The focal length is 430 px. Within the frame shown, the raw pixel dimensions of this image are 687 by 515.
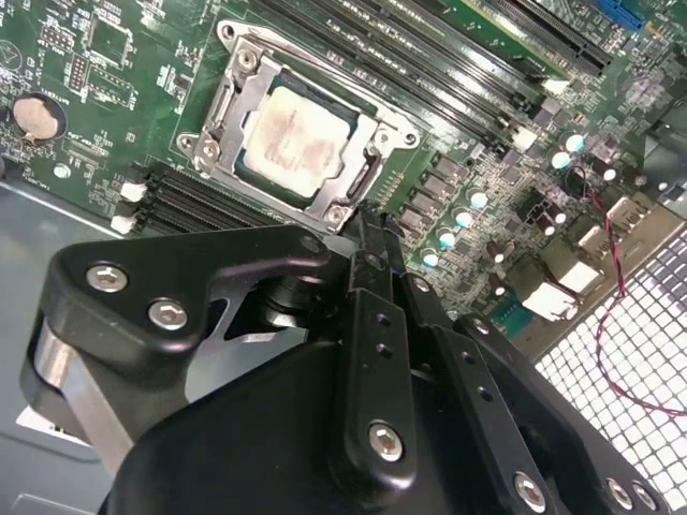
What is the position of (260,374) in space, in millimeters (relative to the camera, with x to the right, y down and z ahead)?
(-14, 21, 74)

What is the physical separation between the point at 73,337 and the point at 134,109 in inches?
6.59

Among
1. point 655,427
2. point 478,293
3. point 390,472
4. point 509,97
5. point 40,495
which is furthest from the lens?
point 478,293

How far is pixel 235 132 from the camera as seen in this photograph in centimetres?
19.8

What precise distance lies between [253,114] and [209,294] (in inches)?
5.35

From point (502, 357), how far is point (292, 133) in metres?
0.138

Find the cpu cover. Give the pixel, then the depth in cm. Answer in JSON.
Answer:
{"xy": [244, 94], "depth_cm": 18.9}

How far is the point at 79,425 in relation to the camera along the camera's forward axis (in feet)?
0.246

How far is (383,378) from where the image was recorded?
0.075 metres

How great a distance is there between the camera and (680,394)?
15.6cm

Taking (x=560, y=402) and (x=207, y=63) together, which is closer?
(x=560, y=402)

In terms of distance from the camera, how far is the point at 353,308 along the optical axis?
0.092 m

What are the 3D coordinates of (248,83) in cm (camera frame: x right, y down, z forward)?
(-4.1, -7.6, 18.6)

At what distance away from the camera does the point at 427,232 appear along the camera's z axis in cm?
22.9

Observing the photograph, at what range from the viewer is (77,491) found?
132 millimetres

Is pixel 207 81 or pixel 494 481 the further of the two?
pixel 207 81

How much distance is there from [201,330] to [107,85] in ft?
0.580

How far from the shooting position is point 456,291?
9.78 inches
